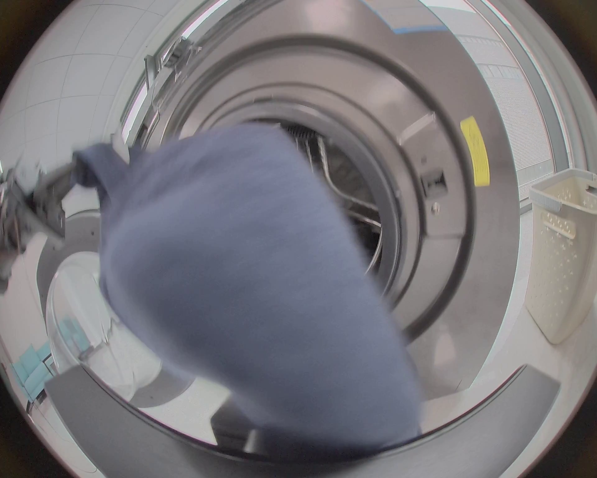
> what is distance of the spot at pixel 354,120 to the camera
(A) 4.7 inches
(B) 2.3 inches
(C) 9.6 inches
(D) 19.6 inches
(A)
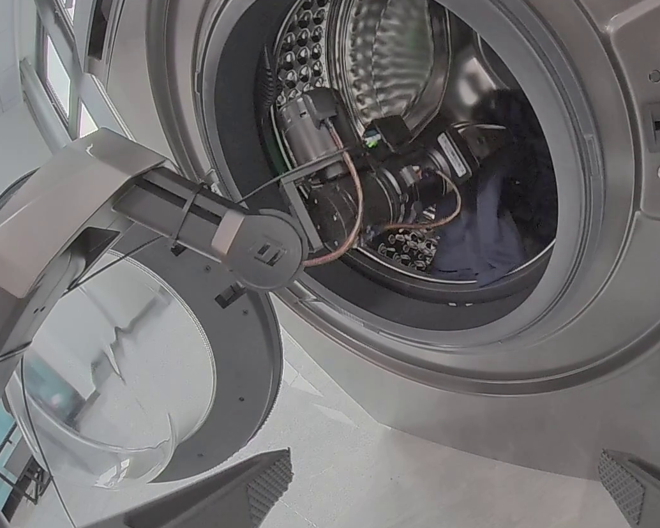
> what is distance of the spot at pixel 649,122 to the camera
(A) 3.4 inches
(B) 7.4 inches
(A)
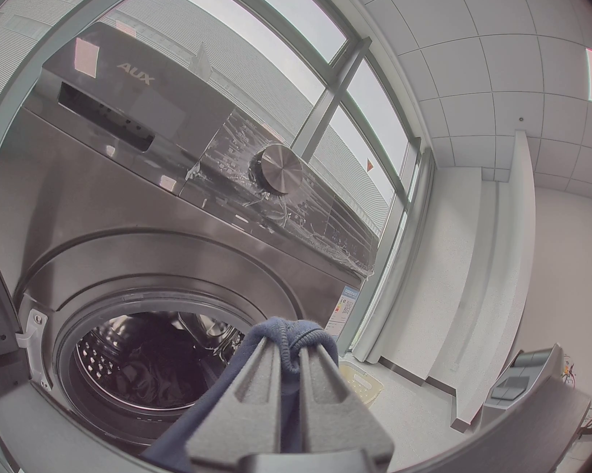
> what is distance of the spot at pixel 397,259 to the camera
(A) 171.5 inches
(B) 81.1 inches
(B)
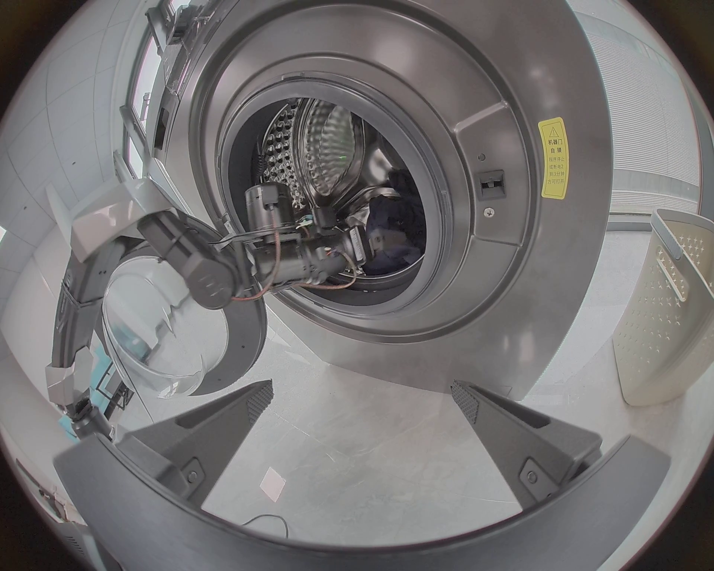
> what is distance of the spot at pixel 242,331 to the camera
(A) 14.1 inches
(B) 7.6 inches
(A)
